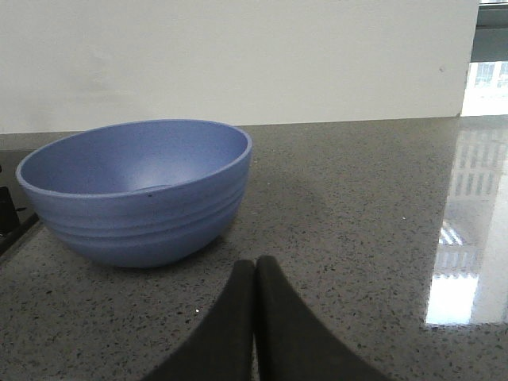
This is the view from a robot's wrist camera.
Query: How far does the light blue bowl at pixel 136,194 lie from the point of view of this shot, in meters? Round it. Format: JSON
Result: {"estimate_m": 0.20}
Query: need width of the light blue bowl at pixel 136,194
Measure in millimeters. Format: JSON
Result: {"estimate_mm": 122}
